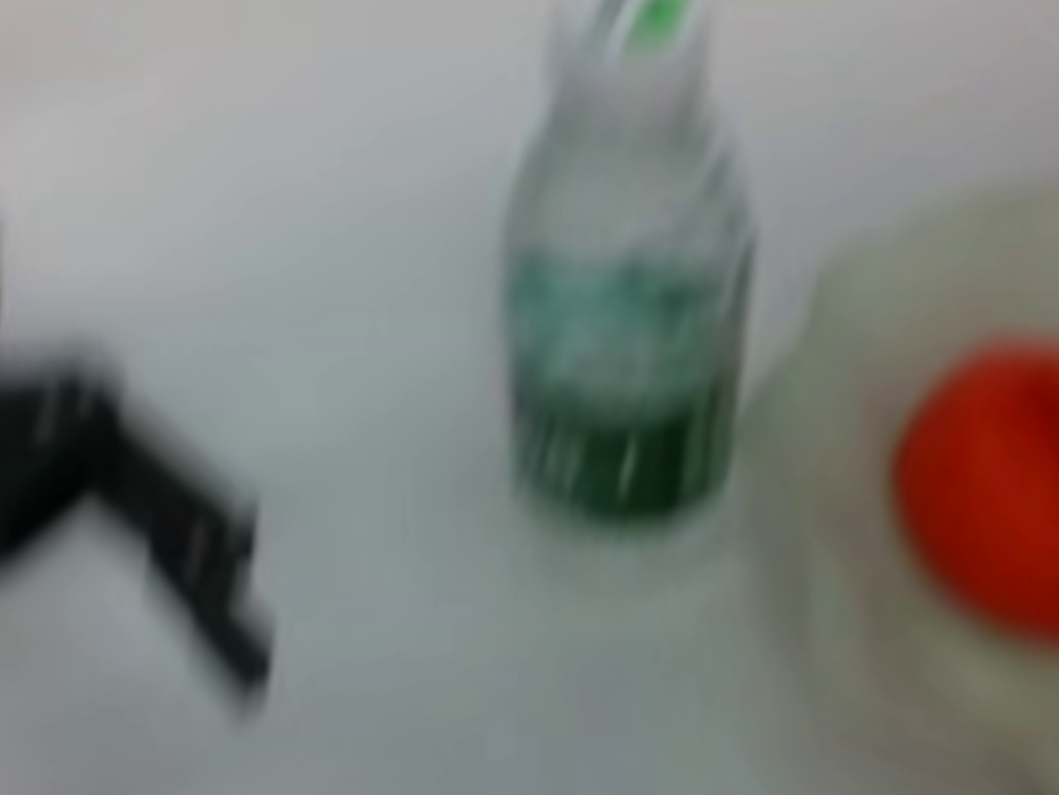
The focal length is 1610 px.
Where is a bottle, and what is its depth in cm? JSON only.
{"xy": [632, 228], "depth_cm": 35.4}
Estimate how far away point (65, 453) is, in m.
0.321
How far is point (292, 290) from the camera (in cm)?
50.3
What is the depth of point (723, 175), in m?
0.357
